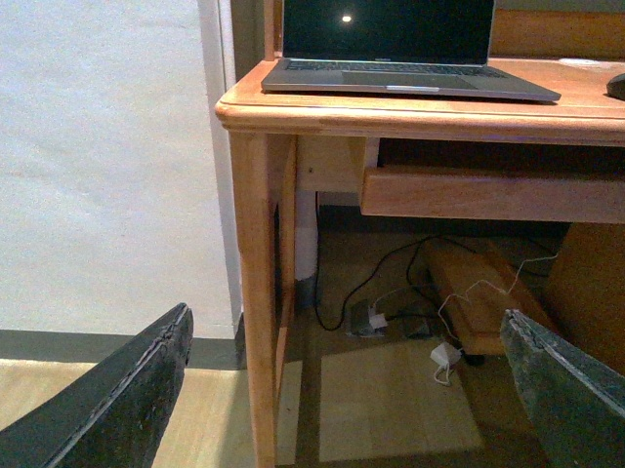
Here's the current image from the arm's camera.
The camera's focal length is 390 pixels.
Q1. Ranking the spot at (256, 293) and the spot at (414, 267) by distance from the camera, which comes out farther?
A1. The spot at (414, 267).

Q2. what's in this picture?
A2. an open laptop on a wooden desk with cables and plugs on the floor underneath, next to a white wall, with dark gripper fingers at the bottom corners.

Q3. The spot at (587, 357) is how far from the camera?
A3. 80 mm.

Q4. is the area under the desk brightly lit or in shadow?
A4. mostly in shadow

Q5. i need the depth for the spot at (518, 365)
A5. 93 mm.

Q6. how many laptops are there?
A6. just one

